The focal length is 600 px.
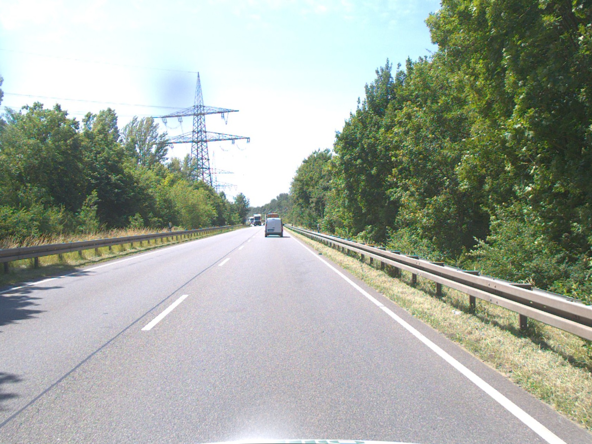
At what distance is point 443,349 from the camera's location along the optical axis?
7246mm

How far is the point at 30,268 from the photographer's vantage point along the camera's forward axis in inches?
663

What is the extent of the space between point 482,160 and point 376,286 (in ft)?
27.1

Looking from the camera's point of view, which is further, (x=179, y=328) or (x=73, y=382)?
(x=179, y=328)

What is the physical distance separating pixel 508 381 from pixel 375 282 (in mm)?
8638

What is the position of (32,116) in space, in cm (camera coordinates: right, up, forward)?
(-1774, 673, 3981)

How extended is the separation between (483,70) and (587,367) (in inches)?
439

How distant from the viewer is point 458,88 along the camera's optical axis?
18.9m

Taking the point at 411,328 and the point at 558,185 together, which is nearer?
the point at 411,328

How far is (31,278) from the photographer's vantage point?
15.1 metres

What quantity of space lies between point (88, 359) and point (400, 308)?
18.9 ft

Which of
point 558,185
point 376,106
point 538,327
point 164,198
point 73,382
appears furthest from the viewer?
point 164,198

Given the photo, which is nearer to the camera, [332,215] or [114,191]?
[114,191]

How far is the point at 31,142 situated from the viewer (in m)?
37.3

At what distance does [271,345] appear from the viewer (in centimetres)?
723

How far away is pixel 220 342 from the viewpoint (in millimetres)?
7426

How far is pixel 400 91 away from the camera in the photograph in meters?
38.3

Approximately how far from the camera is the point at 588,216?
40.9 feet

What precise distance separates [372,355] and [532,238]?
400 inches

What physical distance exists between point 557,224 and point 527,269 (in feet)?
6.17

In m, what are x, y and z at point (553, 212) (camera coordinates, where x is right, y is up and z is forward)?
(6.37, 0.21, 14.91)

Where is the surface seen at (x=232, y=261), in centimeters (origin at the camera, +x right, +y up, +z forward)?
(-232, -139, 2200)

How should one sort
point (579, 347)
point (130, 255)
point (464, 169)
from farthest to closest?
point (130, 255), point (464, 169), point (579, 347)
